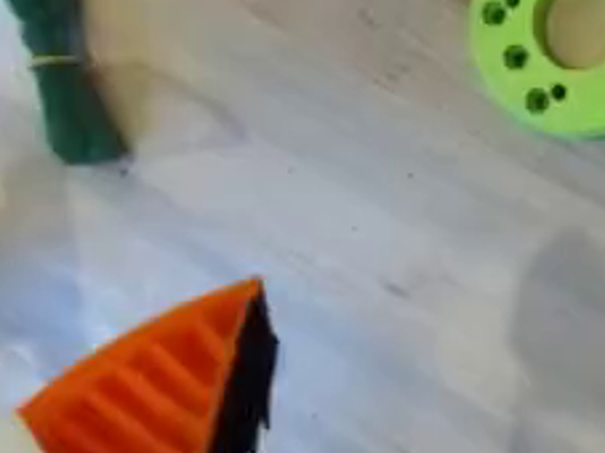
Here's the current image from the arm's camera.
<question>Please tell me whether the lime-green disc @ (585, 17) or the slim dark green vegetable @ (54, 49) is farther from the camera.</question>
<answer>The slim dark green vegetable</answer>
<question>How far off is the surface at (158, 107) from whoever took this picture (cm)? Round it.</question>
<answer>Approx. 47 cm</answer>
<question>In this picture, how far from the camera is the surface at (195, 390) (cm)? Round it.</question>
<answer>Approx. 19 cm</answer>
